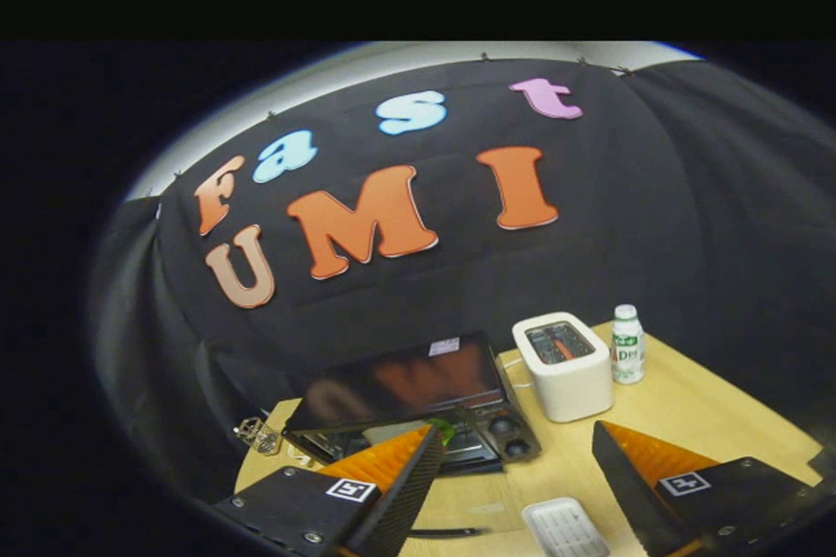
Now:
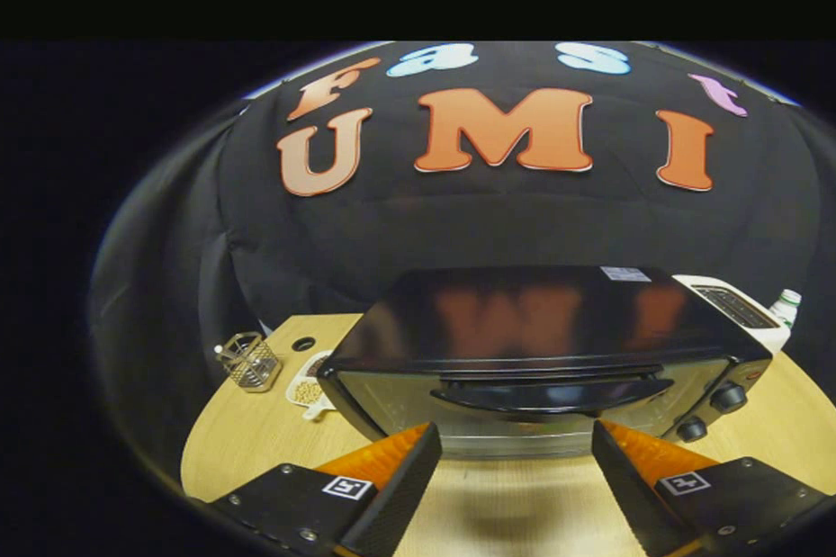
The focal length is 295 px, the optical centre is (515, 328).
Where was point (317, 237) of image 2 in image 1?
[267, 341]
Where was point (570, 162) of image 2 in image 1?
[420, 241]
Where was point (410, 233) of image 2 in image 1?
[329, 328]
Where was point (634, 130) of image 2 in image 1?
[463, 186]
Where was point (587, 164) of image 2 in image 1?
[433, 239]
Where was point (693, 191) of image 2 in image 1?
[541, 225]
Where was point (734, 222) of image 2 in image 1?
[599, 237]
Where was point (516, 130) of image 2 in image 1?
[367, 225]
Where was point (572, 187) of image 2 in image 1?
[432, 261]
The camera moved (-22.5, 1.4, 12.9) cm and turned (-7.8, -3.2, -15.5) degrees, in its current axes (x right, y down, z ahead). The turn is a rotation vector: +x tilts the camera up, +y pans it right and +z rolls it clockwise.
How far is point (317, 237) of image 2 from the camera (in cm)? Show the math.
In image 1: (267, 341)
Lens distortion: too large to triangulate
Depth by eye ≈ 62.5 cm
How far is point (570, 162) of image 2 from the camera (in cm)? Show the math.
In image 1: (420, 241)
Lens distortion: too large to triangulate
Depth by eye ≈ 52.2 cm
